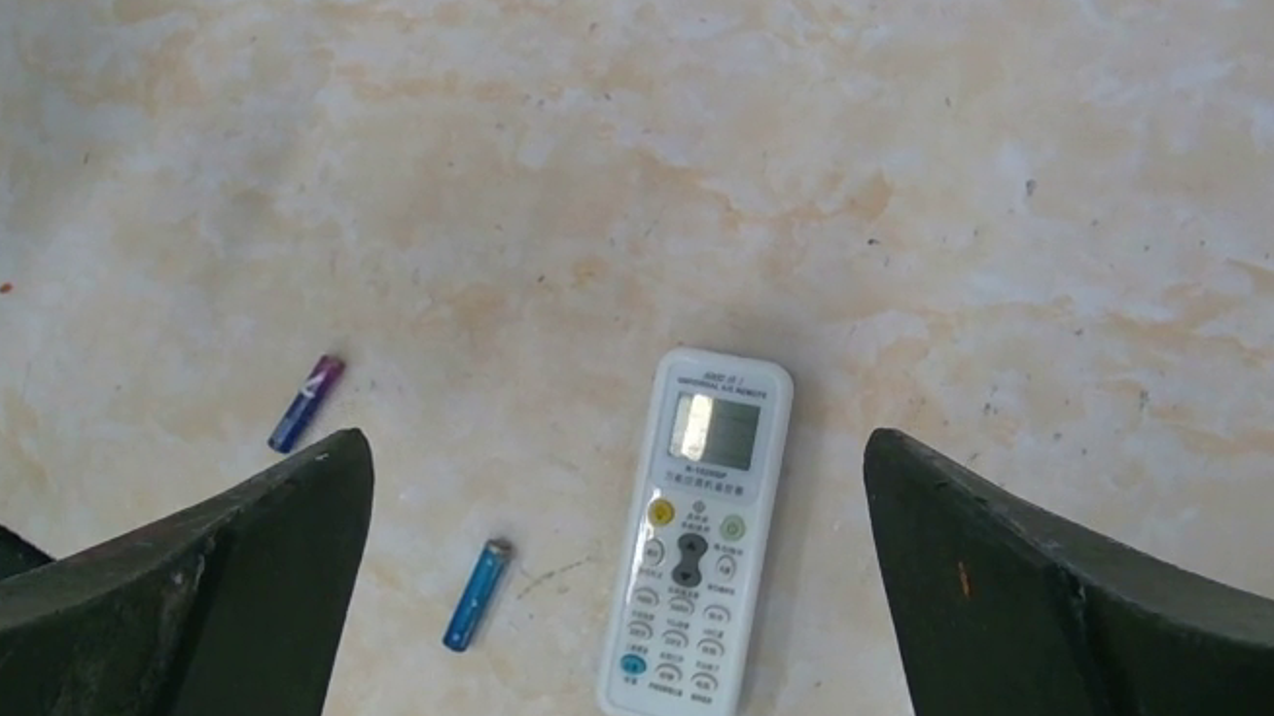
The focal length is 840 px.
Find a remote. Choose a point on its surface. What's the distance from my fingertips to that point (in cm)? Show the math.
Where the fingertips would meet: at (617, 443), depth: about 14.9 cm
Remote: at (722, 397), depth: about 29.7 cm
Ahead = object depth - fingertip depth = 29.7 - 14.9 = 14.8 cm
Right of the fingertips: about 3.3 cm
Down from the fingertips: about 0.4 cm
Total distance = sqrt(ahead^2 + right^2 + down^2) = sqrt(14.8^2 + 3.3^2 + 0.4^2) = 15.2 cm
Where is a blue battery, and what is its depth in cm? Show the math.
Location: (493, 555)
Edges: (453, 648), (502, 542)
Span in the image = sqrt((502 - 453)^2 + (648 - 542)^2) = 117 px
True span: about 4.4 cm
Distance = focal length * true span / span in the image = 840 * 4.4 / 117 = 31.6 cm
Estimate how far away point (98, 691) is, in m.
0.07
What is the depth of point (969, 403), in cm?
30.2
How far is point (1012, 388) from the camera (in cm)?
30.0
